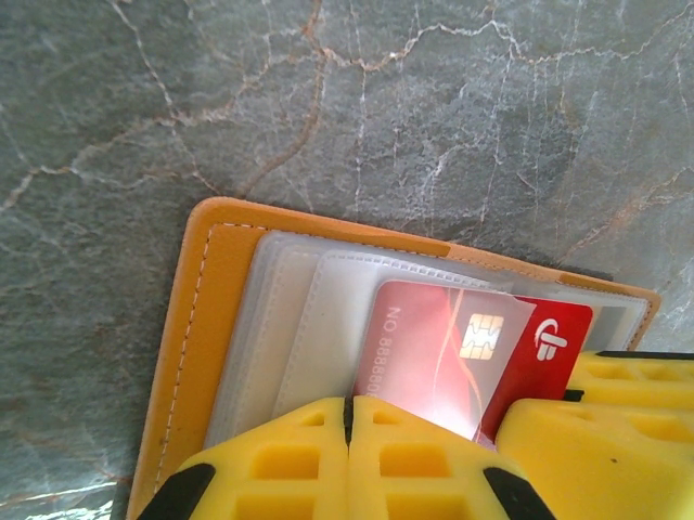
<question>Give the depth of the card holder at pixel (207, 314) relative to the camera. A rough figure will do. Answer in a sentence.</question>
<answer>The estimated depth of the card holder at pixel (207, 314) from the camera is 0.07 m.</answer>
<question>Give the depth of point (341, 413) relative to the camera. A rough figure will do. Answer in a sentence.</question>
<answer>The estimated depth of point (341, 413) from the camera is 0.08 m.</answer>
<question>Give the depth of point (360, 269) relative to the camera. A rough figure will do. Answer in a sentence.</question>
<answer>The estimated depth of point (360, 269) from the camera is 0.08 m.</answer>
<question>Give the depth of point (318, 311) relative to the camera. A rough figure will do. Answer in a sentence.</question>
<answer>The estimated depth of point (318, 311) from the camera is 0.08 m.</answer>
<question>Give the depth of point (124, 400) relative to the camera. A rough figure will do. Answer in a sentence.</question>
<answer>The estimated depth of point (124, 400) from the camera is 0.08 m.</answer>
